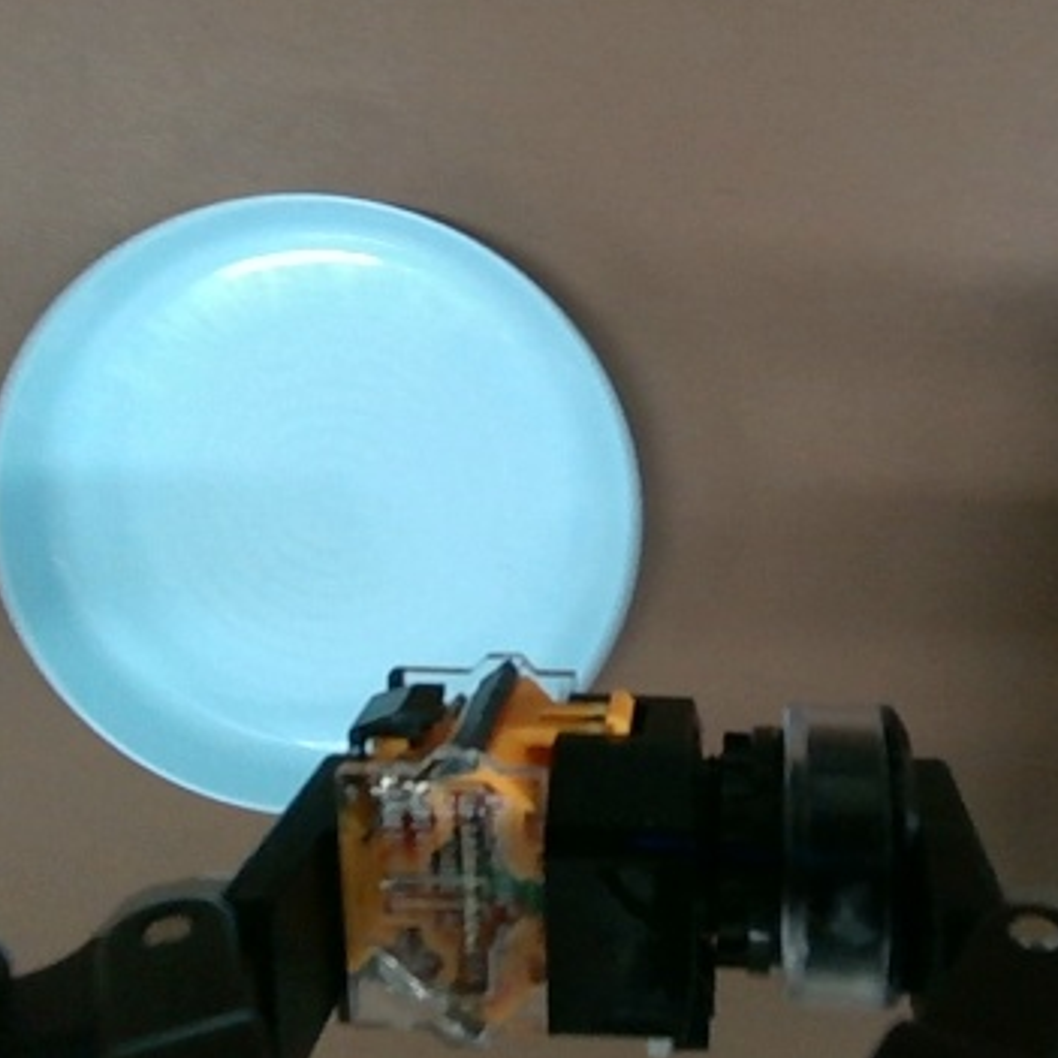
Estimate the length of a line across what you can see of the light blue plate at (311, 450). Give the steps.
Physical span ≈ 18.4 cm
Edges: (8, 602), (597, 362)
Span in pixels = sqrt((597 - 8)^2 + (602 - 362)^2) = 636 px
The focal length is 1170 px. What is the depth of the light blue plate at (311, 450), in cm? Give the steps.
Depth = focal length * physical span / span in pixels = 1170 * 18.4 / 636 = 33.8 cm
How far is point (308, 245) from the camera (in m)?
0.336
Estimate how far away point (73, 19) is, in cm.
33.0
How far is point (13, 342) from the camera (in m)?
0.342
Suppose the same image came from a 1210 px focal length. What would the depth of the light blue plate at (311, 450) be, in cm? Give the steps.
Depth = focal length * physical span / span in pixels = 1210 * 18.4 / 636 = 35.0 cm
